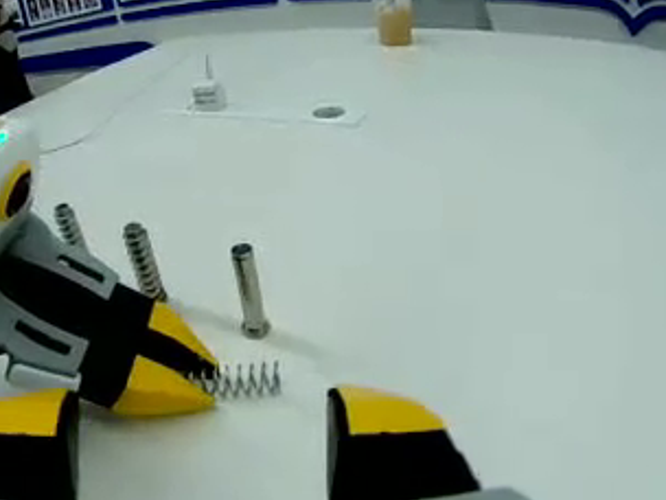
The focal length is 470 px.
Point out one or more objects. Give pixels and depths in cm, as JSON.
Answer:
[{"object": "bare pin", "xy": [248, 286], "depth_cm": 23.8}, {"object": "spring", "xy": [244, 378], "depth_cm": 23.3}]

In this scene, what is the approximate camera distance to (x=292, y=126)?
517 millimetres

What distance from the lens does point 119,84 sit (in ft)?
2.603

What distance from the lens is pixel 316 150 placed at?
0.460 m

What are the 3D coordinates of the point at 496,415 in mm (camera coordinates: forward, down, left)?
(207, 81, -83)

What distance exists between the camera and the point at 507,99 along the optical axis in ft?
1.809

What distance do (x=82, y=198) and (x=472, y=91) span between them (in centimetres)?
50.8

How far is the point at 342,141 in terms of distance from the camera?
474 mm

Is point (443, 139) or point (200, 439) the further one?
point (443, 139)

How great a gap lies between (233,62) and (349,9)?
1525mm

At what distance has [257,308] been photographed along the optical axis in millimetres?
249

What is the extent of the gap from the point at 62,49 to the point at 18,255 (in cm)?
366.2

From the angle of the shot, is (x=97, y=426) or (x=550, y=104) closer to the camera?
(x=97, y=426)

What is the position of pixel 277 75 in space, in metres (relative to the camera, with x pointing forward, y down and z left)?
(0.710, -0.283, 0.084)

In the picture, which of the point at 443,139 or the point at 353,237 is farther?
the point at 443,139

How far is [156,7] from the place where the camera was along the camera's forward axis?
241.2cm

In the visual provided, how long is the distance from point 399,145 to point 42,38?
3732mm

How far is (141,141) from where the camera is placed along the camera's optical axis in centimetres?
51.6
